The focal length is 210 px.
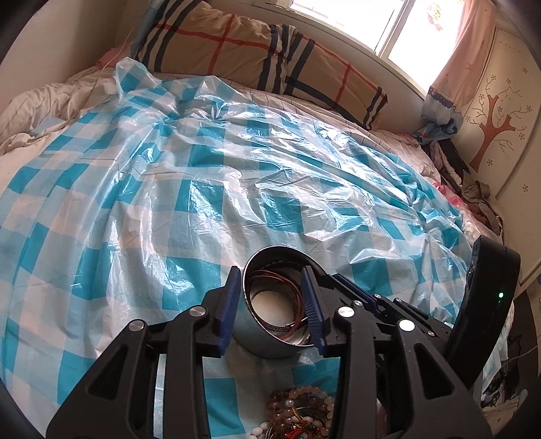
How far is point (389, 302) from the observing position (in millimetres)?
152

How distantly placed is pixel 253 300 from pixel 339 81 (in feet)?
3.202

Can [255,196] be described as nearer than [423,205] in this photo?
Yes

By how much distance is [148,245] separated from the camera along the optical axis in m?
0.177

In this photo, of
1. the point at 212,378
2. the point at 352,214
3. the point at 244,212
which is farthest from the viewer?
the point at 352,214

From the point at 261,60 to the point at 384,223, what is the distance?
73.4 cm

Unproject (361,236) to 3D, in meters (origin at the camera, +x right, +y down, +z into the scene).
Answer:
(0.138, 0.025, 0.289)

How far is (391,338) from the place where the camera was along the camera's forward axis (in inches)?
2.57

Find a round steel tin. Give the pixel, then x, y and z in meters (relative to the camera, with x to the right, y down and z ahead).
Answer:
[271,341], at (0.002, 0.089, 0.134)

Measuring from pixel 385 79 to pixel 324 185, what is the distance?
104.8 cm

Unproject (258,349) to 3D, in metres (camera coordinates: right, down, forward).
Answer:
(-0.009, 0.108, 0.150)

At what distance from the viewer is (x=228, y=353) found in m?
0.148

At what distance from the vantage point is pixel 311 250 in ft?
0.865

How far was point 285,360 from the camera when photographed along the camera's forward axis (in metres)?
0.161

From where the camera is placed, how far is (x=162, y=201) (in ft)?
0.727

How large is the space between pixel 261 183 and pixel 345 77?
85.4cm

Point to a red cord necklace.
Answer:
(291, 287)

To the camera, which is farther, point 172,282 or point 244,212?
point 244,212

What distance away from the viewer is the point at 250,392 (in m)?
0.127
